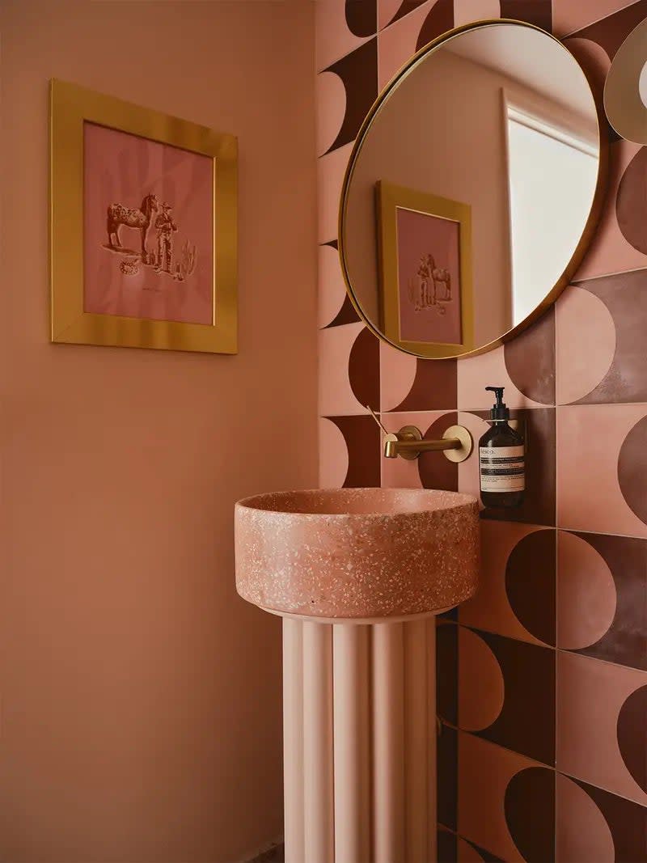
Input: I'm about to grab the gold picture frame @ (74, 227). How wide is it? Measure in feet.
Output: Looks like 1.2 ft.
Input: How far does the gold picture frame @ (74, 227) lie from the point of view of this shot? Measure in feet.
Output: That's 5.3 ft.
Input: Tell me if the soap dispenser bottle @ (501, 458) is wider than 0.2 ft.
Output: Yes.
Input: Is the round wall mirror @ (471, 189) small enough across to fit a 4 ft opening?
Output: Yes.
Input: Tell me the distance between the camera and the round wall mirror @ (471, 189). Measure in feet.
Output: I'd estimate 5.4 ft.
